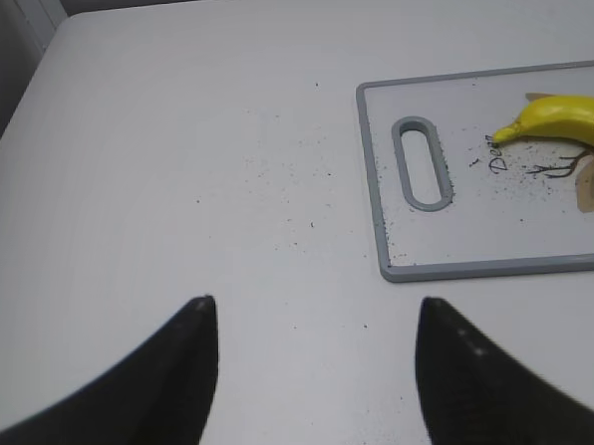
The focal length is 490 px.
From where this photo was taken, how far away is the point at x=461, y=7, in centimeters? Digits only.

56.8

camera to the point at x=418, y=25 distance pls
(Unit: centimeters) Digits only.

55.8

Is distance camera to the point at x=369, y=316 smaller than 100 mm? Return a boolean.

False

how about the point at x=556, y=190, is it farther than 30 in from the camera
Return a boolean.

False

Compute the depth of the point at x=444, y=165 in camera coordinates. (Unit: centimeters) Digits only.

42.5

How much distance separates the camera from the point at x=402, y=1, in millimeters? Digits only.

591

